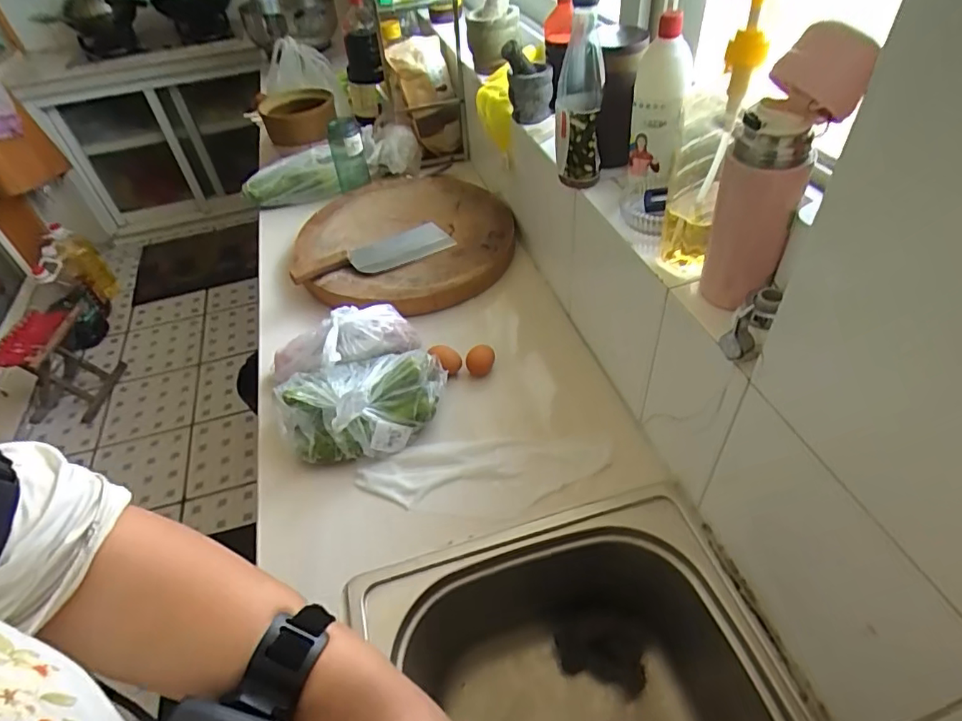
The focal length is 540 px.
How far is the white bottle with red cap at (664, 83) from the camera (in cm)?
64.6
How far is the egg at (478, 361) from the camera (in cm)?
81.7
